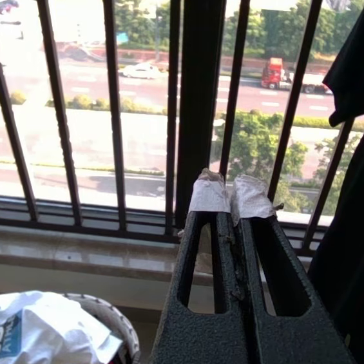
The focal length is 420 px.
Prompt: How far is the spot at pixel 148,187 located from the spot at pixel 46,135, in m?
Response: My estimate is 0.291 meters.

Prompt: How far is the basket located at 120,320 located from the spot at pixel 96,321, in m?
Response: My estimate is 0.055 meters.

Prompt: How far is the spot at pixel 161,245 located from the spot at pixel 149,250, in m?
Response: My estimate is 0.041 meters.

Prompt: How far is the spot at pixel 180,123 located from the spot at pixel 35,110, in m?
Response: My estimate is 0.338 meters.

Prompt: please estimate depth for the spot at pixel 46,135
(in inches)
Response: 41.2 inches from the camera.

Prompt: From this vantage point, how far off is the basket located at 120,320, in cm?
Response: Around 94.8 centimeters.

